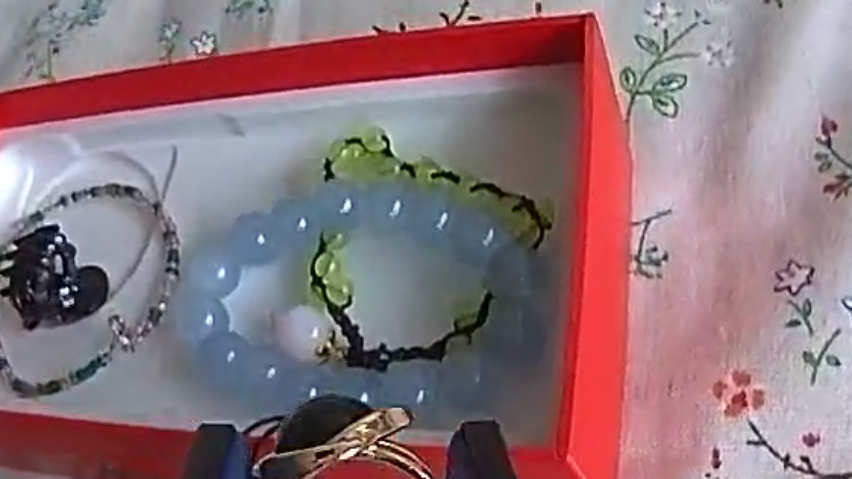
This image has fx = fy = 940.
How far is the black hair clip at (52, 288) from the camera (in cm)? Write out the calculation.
True span ≈ 2.6 cm
Edges: (8, 244), (83, 319)
Span in the image = √((83 − 8)² + (319 − 244)²) = 106 px
Distance from the camera = focal length × true span / span in the image = 940 × 2.6 / 106 = 23.1 cm
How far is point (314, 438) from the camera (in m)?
0.126
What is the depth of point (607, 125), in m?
0.182
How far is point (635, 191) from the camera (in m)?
0.223
